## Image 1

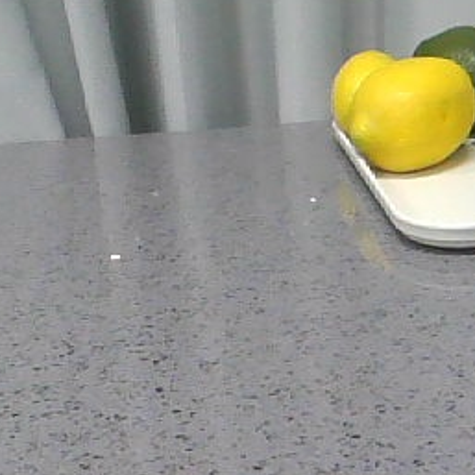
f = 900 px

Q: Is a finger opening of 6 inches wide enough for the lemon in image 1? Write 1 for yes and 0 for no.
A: 1
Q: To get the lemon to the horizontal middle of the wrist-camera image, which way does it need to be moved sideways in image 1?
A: Left.
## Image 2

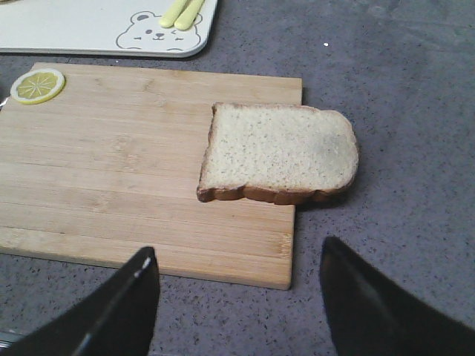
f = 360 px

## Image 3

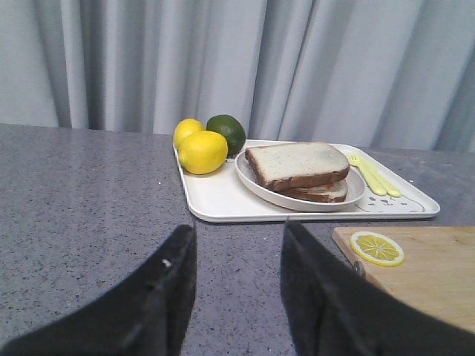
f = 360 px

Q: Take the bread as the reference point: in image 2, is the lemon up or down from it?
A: Up.
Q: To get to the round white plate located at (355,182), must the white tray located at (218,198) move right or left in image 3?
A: Right.
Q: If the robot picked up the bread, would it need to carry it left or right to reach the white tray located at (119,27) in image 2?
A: Left.
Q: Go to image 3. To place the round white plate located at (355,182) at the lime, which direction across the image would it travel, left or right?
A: Left.
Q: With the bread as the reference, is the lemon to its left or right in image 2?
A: Left.
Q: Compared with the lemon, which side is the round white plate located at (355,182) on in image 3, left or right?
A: Right.
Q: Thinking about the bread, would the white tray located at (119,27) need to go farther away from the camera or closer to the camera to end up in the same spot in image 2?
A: Closer.
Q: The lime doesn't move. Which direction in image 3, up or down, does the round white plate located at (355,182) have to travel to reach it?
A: Up.
